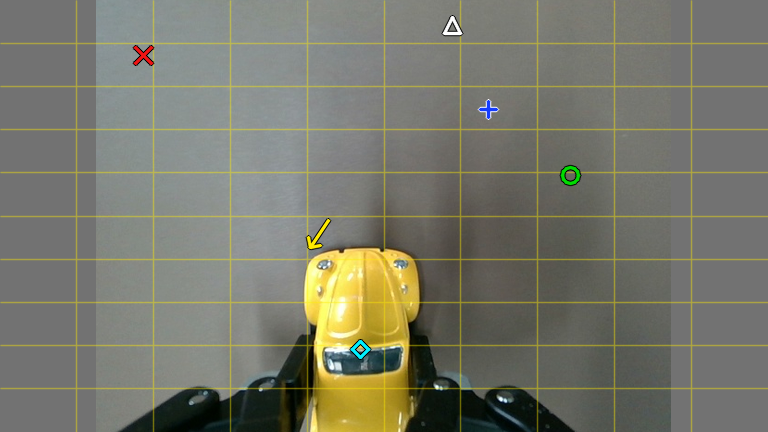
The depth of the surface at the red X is 16 centimetres.
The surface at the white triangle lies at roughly 16 centimetres from the camera.
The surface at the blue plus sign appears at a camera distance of 16 centimetres.
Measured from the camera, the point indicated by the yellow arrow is 16 centimetres away.
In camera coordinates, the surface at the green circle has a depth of 16 centimetres.
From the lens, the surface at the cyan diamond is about 13 centimetres away.
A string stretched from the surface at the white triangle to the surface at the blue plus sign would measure 4 centimetres.
